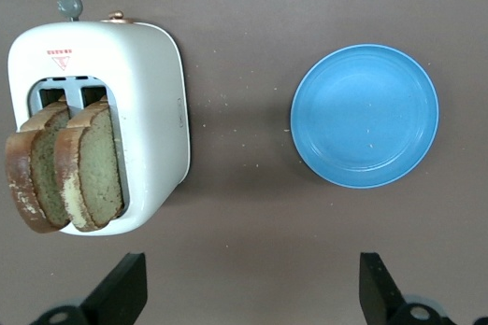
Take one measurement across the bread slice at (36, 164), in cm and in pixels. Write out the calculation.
Actual size ≈ 10.2 cm
Edges: (36, 114), (37, 231)
Size in the image = √((37 − 36)² + (231 − 114)²) = 117 px
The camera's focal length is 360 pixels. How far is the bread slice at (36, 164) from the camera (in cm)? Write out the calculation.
Depth = focal length × actual size / size in the image = 360 × 10.2 / 117 = 31.4 cm
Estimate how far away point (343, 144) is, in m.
0.510
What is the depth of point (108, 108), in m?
0.350
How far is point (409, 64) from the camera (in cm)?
47.3
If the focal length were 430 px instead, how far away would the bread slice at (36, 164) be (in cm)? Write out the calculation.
Depth = focal length × actual size / size in the image = 430 × 10.2 / 117 = 37.5 cm
